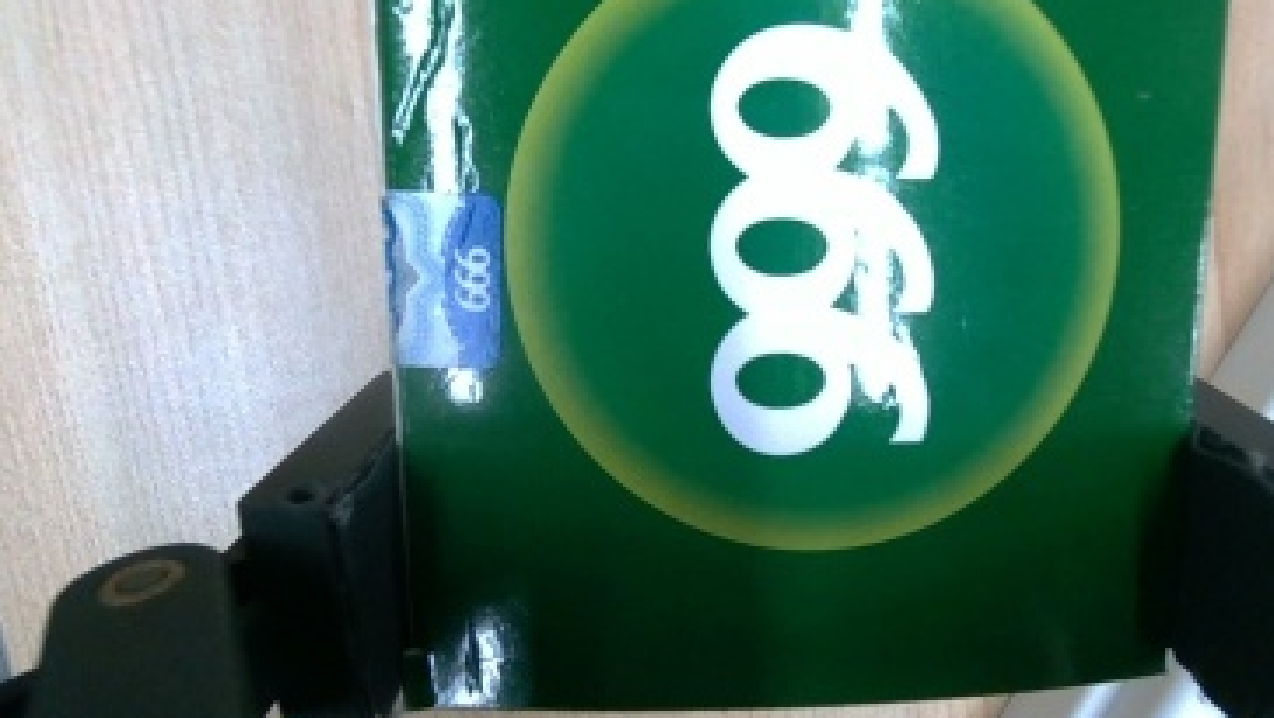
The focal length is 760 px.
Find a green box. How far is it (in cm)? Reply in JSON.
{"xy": [799, 162], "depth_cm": 5.6}
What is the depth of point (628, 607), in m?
0.062
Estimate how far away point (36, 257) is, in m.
0.133
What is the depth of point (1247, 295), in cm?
15.1
